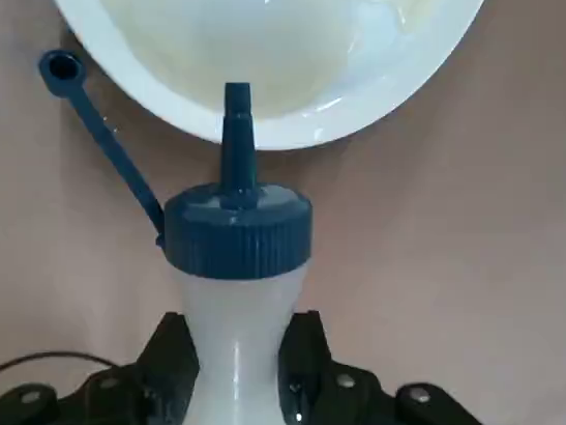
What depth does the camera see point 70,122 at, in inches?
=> about 7.0 inches
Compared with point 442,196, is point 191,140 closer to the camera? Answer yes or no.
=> yes
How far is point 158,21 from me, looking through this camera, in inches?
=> about 6.3 inches
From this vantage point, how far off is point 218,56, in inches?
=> about 6.9 inches
